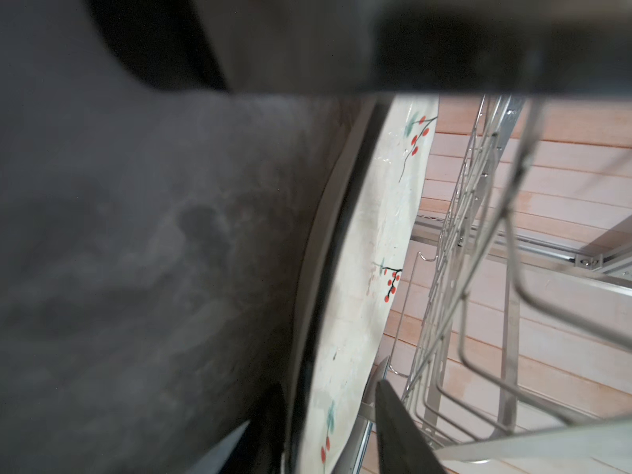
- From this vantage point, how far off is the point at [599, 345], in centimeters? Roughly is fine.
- About 49 cm.
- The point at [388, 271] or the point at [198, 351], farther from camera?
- The point at [388, 271].
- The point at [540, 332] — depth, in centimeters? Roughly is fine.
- About 52 cm.
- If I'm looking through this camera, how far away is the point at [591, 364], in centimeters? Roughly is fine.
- About 49 cm.
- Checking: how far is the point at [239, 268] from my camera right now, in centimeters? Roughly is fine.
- About 6 cm.
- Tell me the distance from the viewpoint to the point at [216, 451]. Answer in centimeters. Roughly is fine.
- About 7 cm.
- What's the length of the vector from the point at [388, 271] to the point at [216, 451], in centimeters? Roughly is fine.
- About 15 cm.
